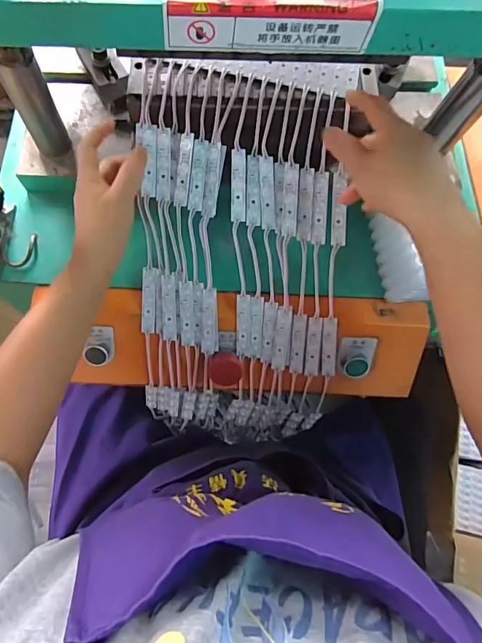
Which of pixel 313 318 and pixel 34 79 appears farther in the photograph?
pixel 313 318

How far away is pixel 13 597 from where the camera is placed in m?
0.24

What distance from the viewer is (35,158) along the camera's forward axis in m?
0.44

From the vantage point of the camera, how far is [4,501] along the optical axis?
31.2 cm

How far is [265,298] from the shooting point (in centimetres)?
46.4

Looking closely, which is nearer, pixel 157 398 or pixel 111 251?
pixel 111 251

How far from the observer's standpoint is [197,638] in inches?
8.95

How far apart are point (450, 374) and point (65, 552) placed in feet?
1.07

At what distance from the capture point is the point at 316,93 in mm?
425

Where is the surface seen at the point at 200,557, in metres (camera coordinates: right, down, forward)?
(-0.028, 0.140, 0.278)

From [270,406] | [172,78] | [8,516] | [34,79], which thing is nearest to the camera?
[8,516]

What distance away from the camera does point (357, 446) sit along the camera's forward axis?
68.9cm

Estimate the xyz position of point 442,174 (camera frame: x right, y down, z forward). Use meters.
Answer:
(0.162, -0.125, 0.355)

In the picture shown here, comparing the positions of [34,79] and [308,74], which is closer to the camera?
[34,79]

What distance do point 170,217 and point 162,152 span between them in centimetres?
7.1

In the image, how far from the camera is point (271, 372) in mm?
510

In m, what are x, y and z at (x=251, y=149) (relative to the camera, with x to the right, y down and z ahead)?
(0.008, -0.187, 0.430)

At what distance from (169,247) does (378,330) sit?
258mm

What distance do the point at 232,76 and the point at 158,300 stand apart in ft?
0.84

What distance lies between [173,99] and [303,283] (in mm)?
242

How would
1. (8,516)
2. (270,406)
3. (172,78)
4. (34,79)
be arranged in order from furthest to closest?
(270,406) > (172,78) > (34,79) > (8,516)

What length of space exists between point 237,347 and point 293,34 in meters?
0.32

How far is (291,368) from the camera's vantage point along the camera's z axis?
515 millimetres
